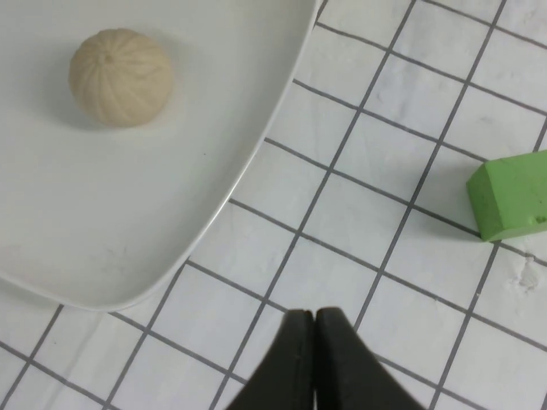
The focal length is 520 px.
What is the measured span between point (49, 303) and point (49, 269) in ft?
0.06

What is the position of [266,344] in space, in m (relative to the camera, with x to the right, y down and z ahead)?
(-0.004, 0.071, 0.260)

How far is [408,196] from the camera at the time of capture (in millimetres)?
275

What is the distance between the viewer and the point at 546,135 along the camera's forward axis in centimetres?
27.9

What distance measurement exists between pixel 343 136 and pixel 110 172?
0.422 feet

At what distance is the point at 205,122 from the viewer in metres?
0.29

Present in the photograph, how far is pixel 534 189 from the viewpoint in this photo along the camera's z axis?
23.5 centimetres

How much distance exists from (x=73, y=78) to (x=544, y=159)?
230 millimetres

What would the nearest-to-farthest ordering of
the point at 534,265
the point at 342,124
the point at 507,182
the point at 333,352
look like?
the point at 333,352, the point at 507,182, the point at 534,265, the point at 342,124

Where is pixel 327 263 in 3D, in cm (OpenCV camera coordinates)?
(2.8, 3.1, 26.9)

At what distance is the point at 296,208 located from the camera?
278mm

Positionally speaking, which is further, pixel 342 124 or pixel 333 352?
pixel 342 124

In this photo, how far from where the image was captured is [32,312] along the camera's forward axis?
0.27 meters

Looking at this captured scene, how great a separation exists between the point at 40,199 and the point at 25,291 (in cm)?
5.0

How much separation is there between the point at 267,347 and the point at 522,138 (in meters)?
0.18

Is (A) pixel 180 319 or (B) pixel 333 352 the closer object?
(B) pixel 333 352

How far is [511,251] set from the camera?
0.862 ft

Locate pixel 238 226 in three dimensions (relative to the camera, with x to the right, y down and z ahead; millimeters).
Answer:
(-19, 12, 278)

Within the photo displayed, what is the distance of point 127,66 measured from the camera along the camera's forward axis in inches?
10.10

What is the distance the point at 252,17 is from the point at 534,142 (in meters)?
0.17

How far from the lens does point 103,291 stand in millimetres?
260

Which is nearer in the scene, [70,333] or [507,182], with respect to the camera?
[507,182]

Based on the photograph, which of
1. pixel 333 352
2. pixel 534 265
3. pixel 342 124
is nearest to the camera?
pixel 333 352
